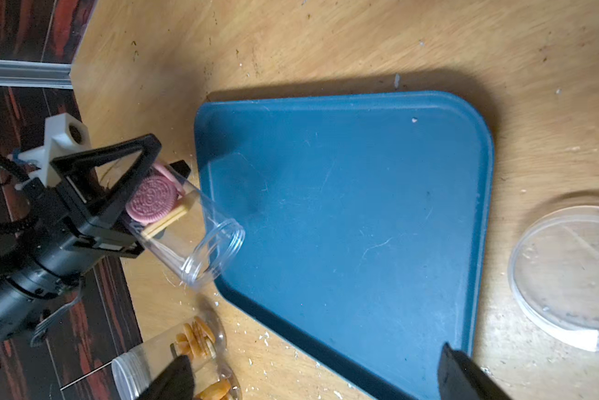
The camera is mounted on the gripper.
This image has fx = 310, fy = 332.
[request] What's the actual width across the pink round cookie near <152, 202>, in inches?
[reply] 1.3 inches
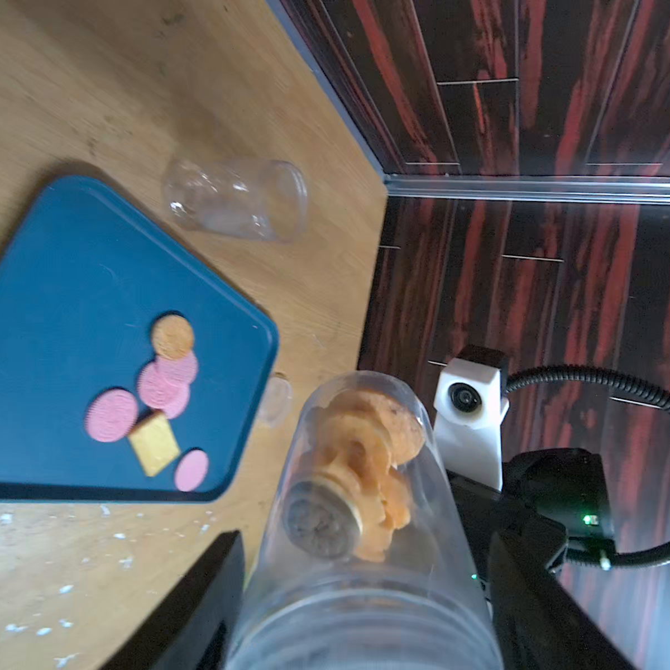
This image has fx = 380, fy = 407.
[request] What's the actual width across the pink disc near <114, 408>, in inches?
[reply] 1.6 inches
